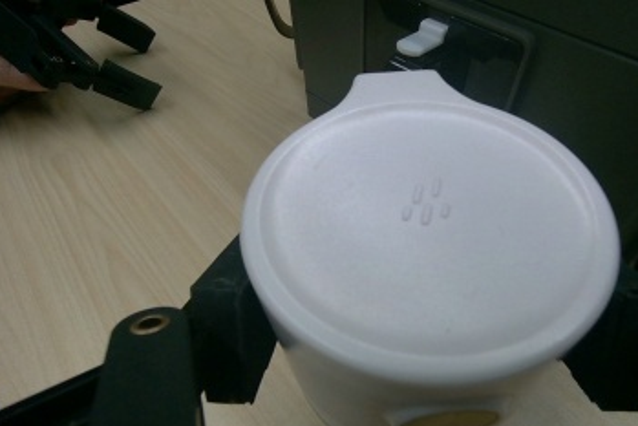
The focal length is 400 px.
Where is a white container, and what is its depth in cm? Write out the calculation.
Position in the image: (432, 236)
Edge pixels: (294, 133), (532, 371)
Apparent size = sqrt((532 - 294)^2 + (371 - 133)^2) = 337 px
Actual size: about 6.3 cm
Distance from the camera = focal length * actual size / apparent size = 400 * 6.3 / 337 = 7.5 cm
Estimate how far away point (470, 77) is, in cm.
15.8
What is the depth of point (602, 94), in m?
0.13
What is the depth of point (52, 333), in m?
0.19
